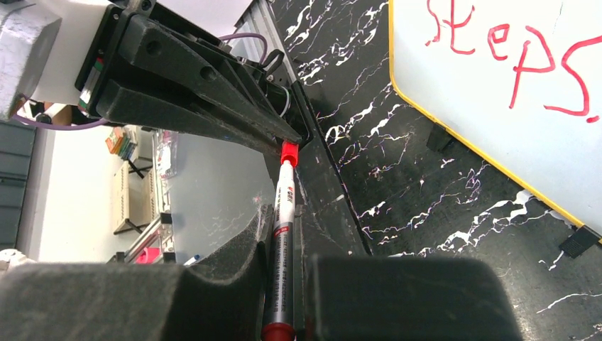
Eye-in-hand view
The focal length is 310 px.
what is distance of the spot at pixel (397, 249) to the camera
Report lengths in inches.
14.3in
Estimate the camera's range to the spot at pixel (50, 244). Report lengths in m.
1.822m
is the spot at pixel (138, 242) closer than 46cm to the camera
nope
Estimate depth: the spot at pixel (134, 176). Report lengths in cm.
233.9cm
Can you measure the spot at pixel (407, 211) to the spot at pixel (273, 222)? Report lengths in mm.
283mm
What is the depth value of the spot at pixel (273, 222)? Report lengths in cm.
11.8cm
